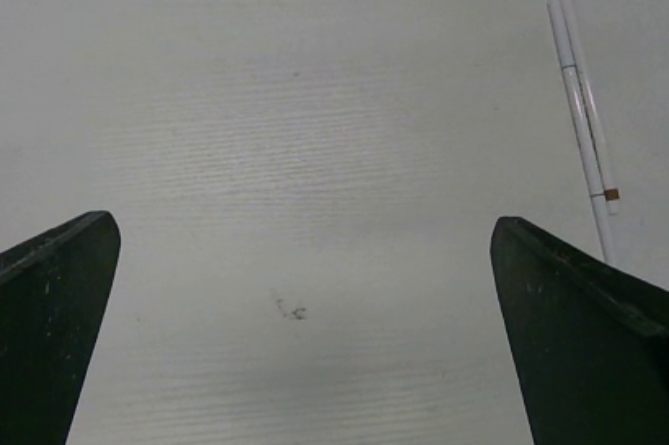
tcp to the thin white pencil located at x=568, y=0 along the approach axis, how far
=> 21.9 cm
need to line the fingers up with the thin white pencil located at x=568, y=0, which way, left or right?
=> Right
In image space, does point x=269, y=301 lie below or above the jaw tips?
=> Below
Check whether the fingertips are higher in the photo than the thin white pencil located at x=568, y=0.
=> No
